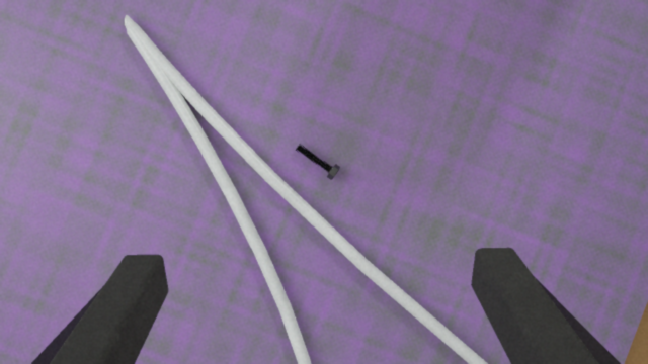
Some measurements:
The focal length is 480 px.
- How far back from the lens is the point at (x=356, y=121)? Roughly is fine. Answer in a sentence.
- The camera sees the point at (x=356, y=121) at a depth of 6 inches.
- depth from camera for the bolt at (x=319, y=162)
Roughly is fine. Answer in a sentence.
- From where the picture was taken, the bolt at (x=319, y=162) is about 6 inches away.
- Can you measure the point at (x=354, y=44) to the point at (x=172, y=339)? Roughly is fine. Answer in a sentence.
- The vector from the point at (x=354, y=44) to the point at (x=172, y=339) has a length of 5 inches.
